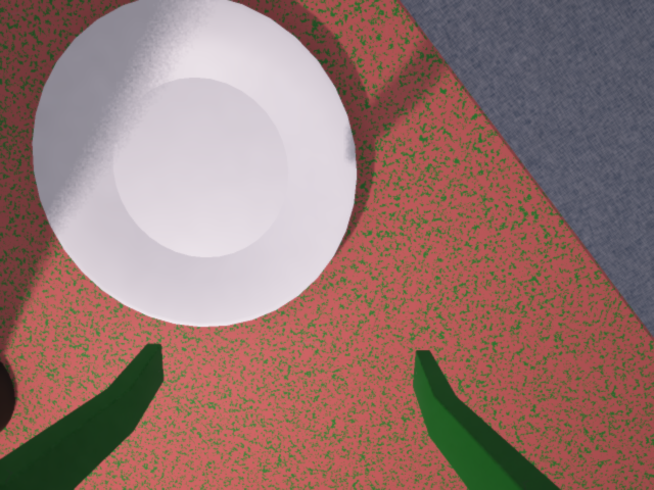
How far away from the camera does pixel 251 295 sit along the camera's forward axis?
0.994 feet

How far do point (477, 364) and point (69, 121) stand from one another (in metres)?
0.30

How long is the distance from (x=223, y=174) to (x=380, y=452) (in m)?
0.22

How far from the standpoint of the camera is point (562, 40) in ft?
3.42

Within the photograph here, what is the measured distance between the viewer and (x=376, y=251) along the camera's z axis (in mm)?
306

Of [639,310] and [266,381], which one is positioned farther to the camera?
[639,310]

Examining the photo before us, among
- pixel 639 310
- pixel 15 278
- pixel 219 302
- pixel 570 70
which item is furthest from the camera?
pixel 639 310

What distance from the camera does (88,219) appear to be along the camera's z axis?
0.987 ft

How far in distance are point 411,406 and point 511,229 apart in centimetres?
13.8

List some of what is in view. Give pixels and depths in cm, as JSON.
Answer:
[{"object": "plate", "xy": [194, 160], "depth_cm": 29.6}]

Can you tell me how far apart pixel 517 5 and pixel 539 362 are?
96.7 cm

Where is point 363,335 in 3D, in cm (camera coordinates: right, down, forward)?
(2.4, 6.0, 32.0)

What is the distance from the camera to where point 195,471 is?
0.35m

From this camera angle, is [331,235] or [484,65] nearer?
[331,235]

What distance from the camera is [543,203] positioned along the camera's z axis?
292 mm

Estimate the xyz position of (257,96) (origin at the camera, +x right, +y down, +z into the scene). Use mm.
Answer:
(-41, -88, 284)

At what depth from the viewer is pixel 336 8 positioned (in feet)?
0.90

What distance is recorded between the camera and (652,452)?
1.071ft
